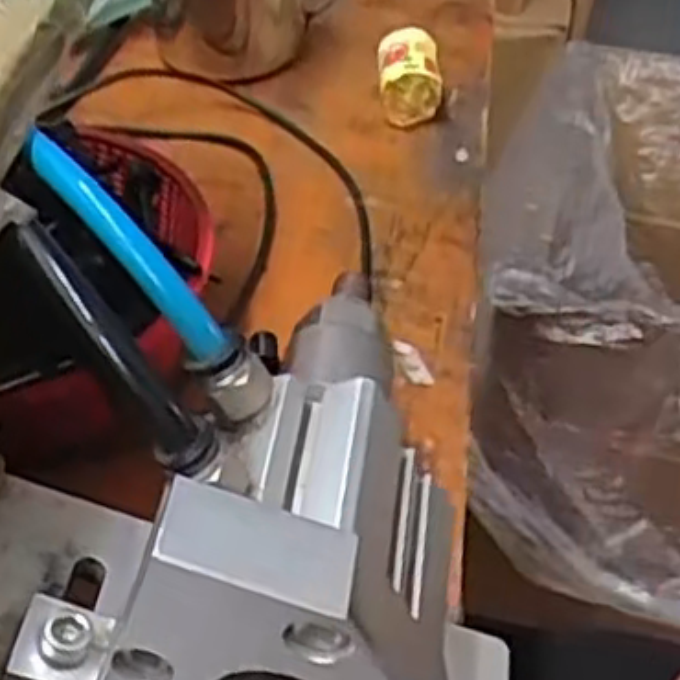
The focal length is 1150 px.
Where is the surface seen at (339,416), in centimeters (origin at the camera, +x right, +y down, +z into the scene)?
(0.0, 1.7, 25.4)

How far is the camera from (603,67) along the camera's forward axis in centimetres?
111.0

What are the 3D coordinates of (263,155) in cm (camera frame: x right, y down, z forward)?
(-3.2, -7.6, 47.6)

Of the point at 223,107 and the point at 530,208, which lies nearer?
the point at 223,107

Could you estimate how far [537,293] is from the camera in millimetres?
845

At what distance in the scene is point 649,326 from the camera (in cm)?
81.7

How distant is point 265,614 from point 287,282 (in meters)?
0.226

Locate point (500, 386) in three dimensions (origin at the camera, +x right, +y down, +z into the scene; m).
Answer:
(0.117, 0.034, 0.846)

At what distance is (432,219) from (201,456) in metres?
0.250

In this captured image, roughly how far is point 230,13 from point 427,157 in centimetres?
11.0

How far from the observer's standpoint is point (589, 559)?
0.878 meters

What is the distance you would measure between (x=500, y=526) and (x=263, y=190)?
1.658 feet

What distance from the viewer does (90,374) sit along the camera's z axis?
1.070ft

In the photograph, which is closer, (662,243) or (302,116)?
(302,116)

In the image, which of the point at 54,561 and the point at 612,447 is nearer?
the point at 54,561

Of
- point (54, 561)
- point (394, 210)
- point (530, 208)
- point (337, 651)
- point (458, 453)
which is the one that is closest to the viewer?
point (337, 651)

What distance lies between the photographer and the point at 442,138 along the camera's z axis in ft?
1.605

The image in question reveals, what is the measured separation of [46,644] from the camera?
239 mm

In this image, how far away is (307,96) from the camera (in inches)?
19.98

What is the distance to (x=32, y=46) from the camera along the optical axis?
25.8 cm

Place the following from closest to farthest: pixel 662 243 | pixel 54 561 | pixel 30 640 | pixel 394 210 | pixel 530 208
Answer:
pixel 30 640 < pixel 54 561 < pixel 394 210 < pixel 530 208 < pixel 662 243

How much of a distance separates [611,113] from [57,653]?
0.944 m

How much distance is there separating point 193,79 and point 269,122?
0.150ft
